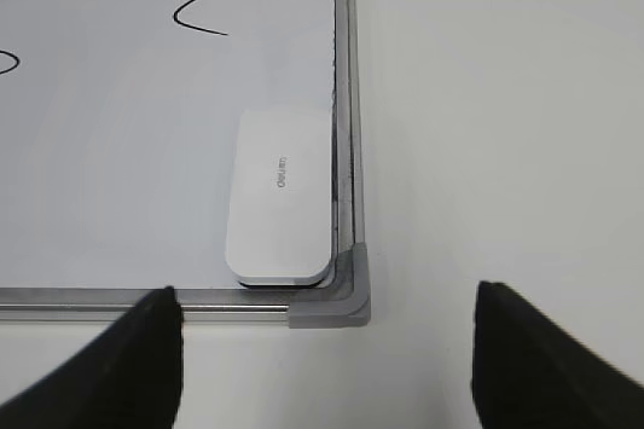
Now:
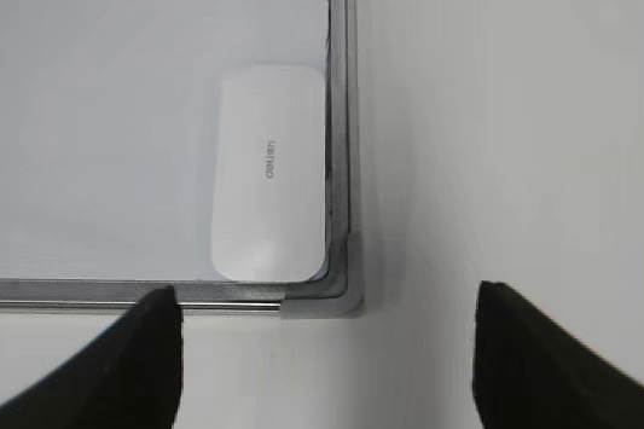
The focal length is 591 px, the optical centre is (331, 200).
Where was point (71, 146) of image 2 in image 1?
[100, 177]
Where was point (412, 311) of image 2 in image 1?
[417, 320]
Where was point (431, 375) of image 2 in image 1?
[438, 380]
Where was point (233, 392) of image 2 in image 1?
[239, 396]
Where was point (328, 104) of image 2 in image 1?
[334, 142]
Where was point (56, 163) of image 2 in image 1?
[84, 191]
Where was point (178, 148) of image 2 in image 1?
[196, 178]
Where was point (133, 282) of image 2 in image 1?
[146, 289]
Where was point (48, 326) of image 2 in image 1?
[61, 333]
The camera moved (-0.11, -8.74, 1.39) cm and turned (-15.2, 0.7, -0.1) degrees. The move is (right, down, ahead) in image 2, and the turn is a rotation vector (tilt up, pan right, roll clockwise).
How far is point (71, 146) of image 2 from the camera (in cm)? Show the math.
In image 1: (100, 177)
Lens distortion: small
Corrected for the turn = (100, 177) rotated by (15.2, -0.7, 0.1) degrees = (81, 13)
Shift in y = 13 - 146 = -133 px
Pixels from centre = 13 - 200 = -187 px
Depth = (focal length · move down - pixels from centre · move ahead) / shift = (591 · (-8.74) - (-187) · 1.39) / (-133) = (-5165.34 - (-259.93)) / (-133) = -4905.41 / (-133) = 36.9 cm
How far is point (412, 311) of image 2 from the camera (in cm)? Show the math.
In image 1: (417, 320)
Lens distortion: small
Corrected for the turn = (417, 320) rotated by (15.2, -0.7, 0.1) degrees = (408, 162)
Shift in y = 162 - 311 = -149 px
Pixels from centre = 162 - 200 = -38 px
Depth = (focal length · move down - pixels from centre · move ahead) / shift = (591 · (-8.74) - (-38) · 1.39) / (-149) = (-5165.34 - (-52.82)) / (-149) = -5112.52 / (-149) = 34.3 cm
